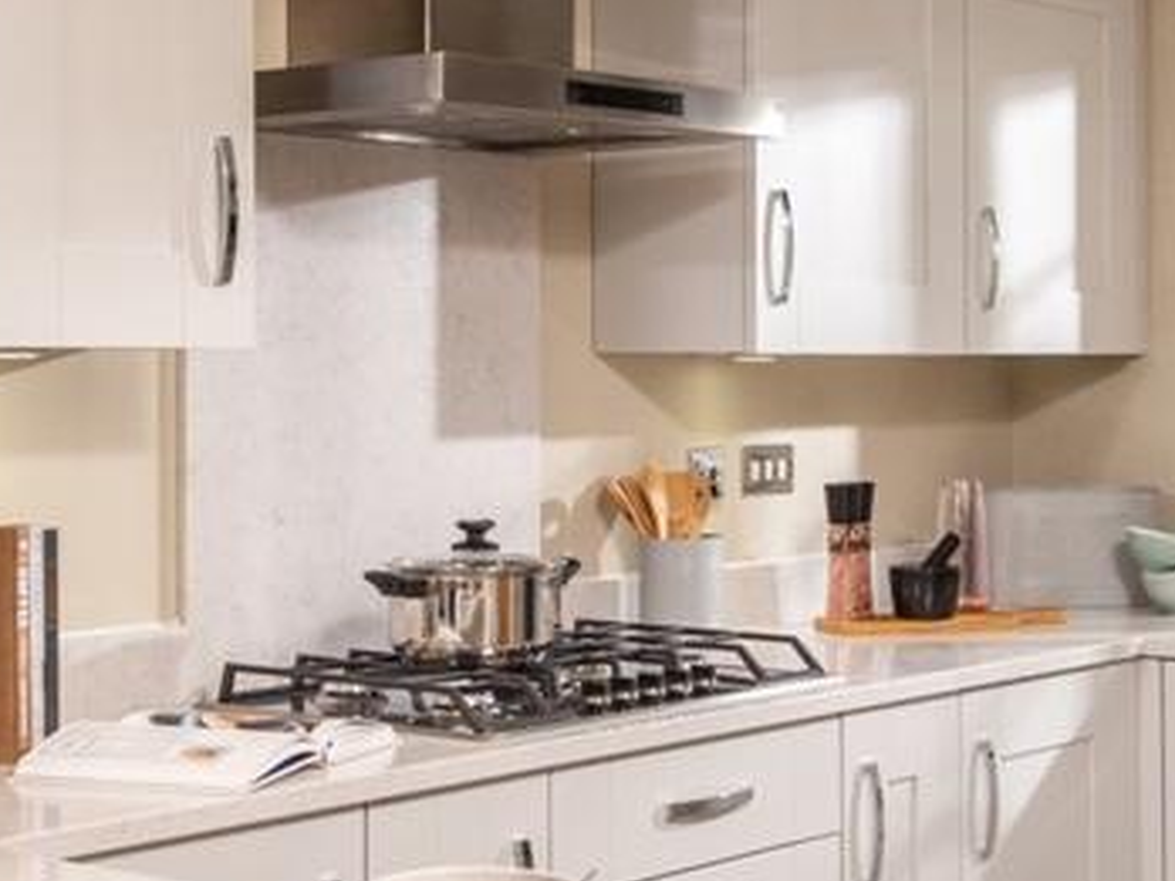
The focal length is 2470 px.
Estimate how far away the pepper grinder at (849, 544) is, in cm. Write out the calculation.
Edge pixels: (851, 478), (850, 624)
Real span: about 26.7 cm
Apparent span = sqrt((851 - 850)^2 + (624 - 478)^2) = 146 px
Distance from the camera = focal length * real span / apparent span = 2470 * 26.7 / 146 = 451.7 cm
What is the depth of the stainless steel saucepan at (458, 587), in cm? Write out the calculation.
Edge pixels: (364, 575), (577, 575)
Real span: about 29.4 cm
Apparent span = 577 - 364 = 213 px
Distance from the camera = focal length * real span / apparent span = 2470 * 29.4 / 213 = 340.9 cm
